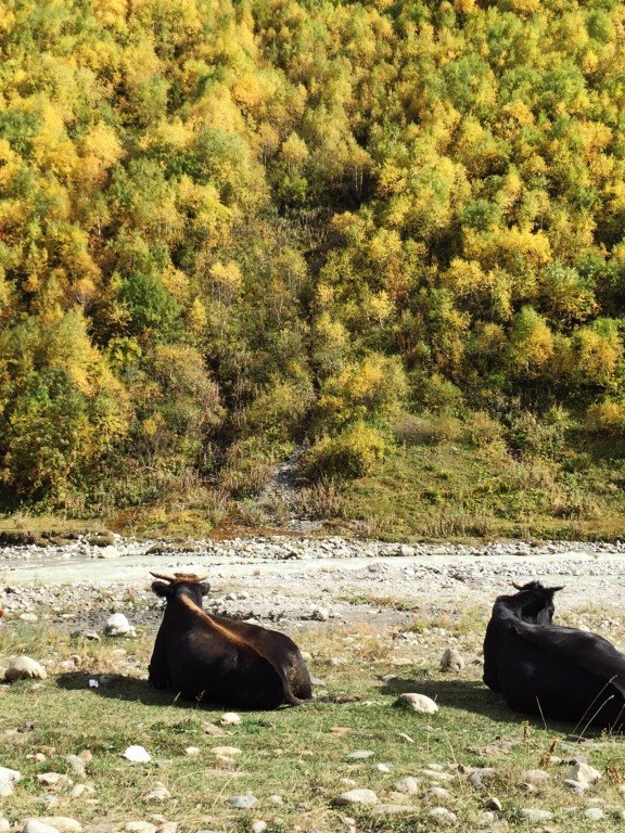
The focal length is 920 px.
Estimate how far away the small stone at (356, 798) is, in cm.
616.4
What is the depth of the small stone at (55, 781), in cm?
659.8
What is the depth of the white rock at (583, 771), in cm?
687.5
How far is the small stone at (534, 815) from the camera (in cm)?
596.9
